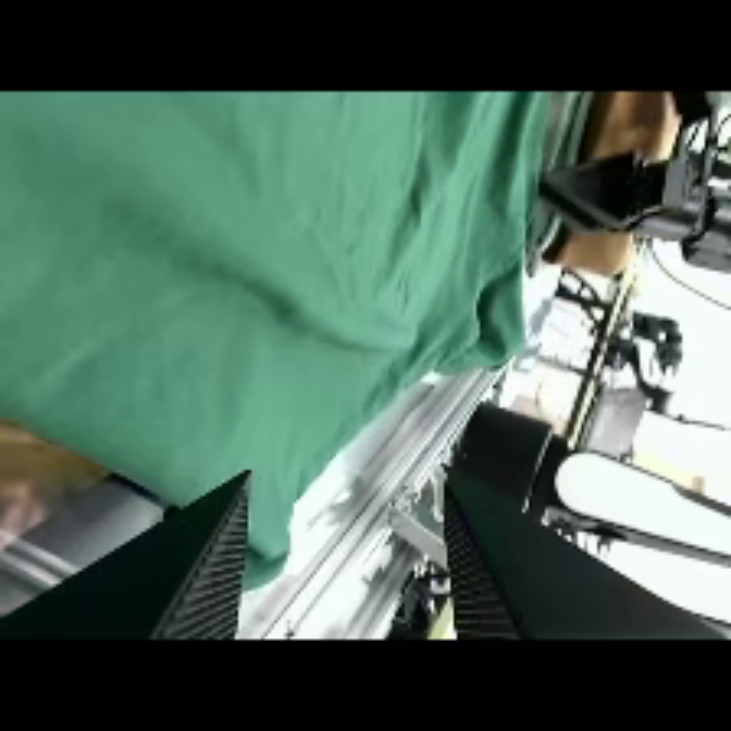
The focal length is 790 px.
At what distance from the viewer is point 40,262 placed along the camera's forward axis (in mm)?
188

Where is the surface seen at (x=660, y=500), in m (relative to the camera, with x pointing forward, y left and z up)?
(0.621, -0.254, -0.098)

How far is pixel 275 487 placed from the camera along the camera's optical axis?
0.360 meters

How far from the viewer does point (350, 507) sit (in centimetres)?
51.8

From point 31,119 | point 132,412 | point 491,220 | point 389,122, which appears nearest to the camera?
point 31,119

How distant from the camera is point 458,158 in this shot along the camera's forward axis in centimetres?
42.8

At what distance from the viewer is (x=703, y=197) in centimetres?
65.8

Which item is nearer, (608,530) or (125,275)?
(125,275)

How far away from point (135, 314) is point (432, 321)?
0.309 meters

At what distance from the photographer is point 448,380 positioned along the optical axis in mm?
670

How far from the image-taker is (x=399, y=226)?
0.406 meters

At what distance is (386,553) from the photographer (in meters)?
0.603

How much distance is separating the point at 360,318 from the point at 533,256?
458 mm

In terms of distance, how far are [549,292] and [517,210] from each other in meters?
0.503

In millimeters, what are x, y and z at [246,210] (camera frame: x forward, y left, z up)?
(263, 32, 56)

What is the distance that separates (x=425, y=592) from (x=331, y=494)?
11.82 inches

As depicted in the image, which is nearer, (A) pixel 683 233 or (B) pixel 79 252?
(B) pixel 79 252

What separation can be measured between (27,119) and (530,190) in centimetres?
53.6

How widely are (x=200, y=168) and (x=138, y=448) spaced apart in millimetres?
88

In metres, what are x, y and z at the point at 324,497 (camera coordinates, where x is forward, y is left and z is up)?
(0.460, 0.009, -0.070)

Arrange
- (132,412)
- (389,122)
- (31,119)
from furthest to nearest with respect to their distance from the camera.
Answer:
(389,122) > (132,412) > (31,119)

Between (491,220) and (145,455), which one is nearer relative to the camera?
(145,455)

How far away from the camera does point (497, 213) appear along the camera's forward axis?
1.815ft
